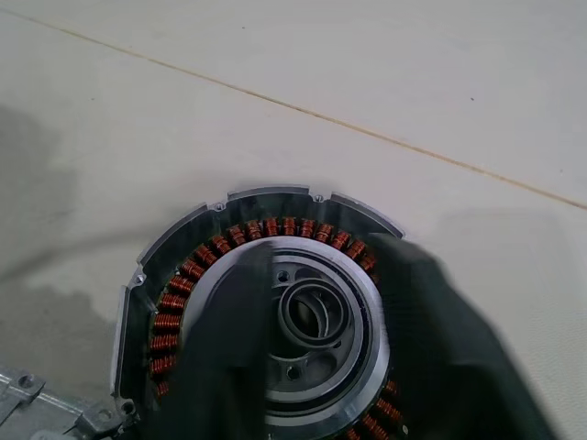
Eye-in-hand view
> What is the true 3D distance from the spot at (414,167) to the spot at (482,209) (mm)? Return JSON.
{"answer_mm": 36}
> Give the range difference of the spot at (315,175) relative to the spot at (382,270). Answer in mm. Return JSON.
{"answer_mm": 83}
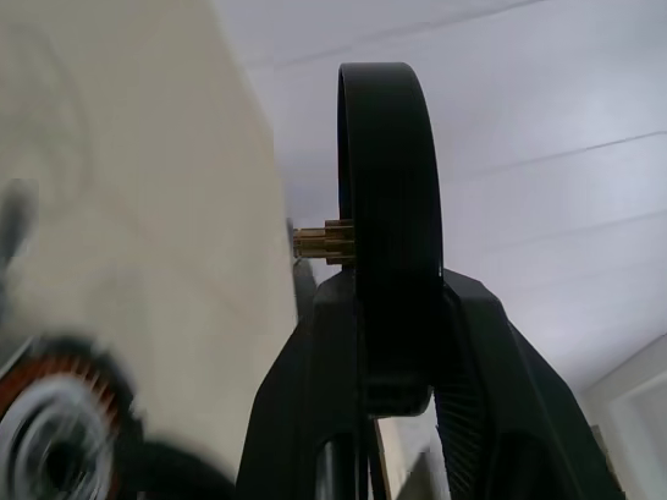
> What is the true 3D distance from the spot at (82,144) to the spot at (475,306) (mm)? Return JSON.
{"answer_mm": 280}
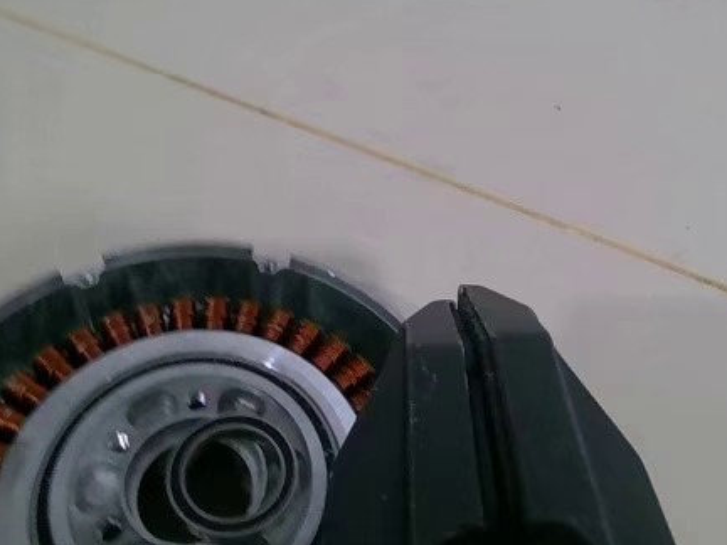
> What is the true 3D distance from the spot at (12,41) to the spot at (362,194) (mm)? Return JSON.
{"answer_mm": 119}
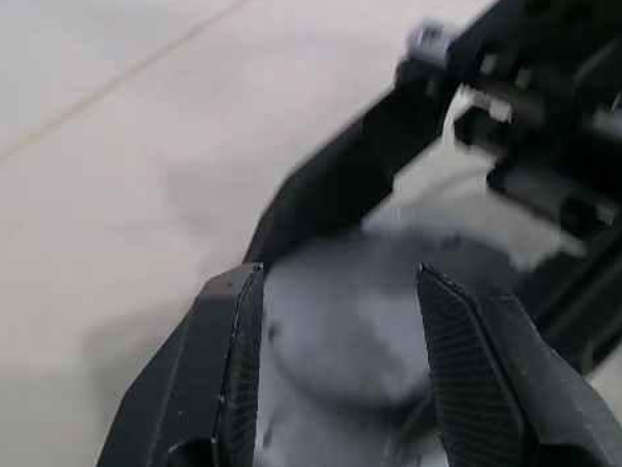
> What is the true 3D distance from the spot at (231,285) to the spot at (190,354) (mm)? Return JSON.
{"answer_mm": 18}
